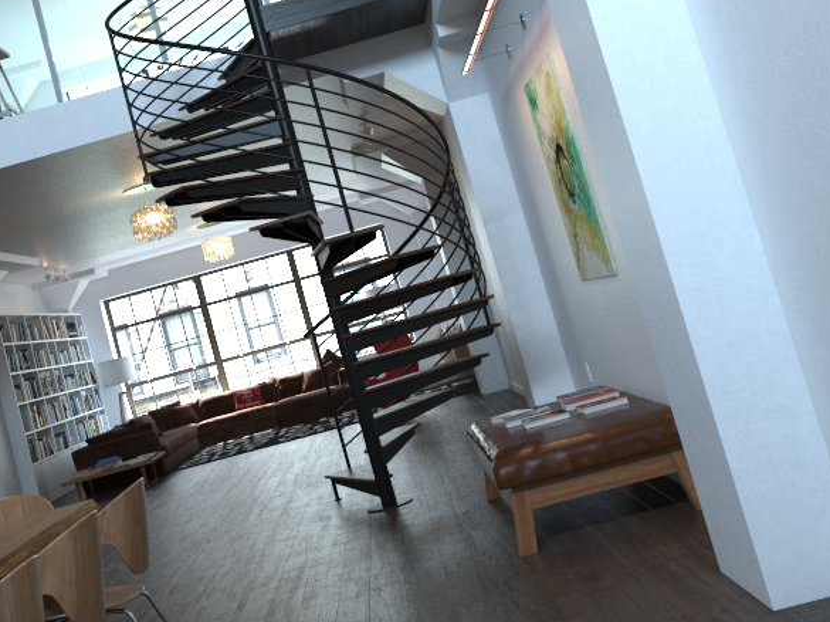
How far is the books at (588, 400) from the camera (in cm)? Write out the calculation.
Edges: (560, 404), (618, 389)
Actual size ~ 31.6 cm
Size in the image = sqrt((618 - 560)**2 + (404 - 389)**2) = 60 px
Focal length ~ 1260 px
Distance from the camera = focal length * actual size / size in the image = 1260 * 31.6 / 60 = 663.6 cm
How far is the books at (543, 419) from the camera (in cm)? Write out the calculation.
Edges: (522, 425), (569, 412)
Actual size ~ 24.2 cm
Size in the image = sqrt((569 - 522)**2 + (425 - 412)**2) = 49 px
Distance from the camera = focal length * actual size / size in the image = 1260 * 24.2 / 49 = 622.3 cm
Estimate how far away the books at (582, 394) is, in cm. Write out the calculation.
Edges: (558, 401), (615, 389)
Actual size ~ 31.6 cm
Size in the image = sqrt((615 - 558)**2 + (401 - 389)**2) = 58 px
Distance from the camera = focal length * actual size / size in the image = 1260 * 31.6 / 58 = 686.5 cm
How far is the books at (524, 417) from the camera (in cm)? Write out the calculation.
Edges: (504, 427), (548, 407)
Actual size ~ 24.9 cm
Size in the image = sqrt((548 - 504)**2 + (427 - 407)**2) = 48 px
Distance from the camera = focal length * actual size / size in the image = 1260 * 24.9 / 48 = 653.6 cm
